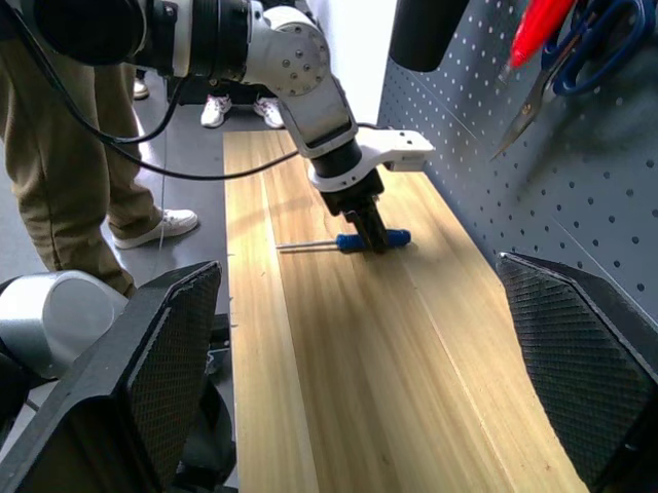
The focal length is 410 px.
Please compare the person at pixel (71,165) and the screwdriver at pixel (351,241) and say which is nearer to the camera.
The screwdriver.
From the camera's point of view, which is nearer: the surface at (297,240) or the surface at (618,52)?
The surface at (618,52).
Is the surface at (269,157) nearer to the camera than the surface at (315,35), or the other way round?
The surface at (315,35).
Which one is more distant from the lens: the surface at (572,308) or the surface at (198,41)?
The surface at (198,41).
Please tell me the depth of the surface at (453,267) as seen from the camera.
45.0cm.
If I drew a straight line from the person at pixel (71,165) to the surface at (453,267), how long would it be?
77.9cm.
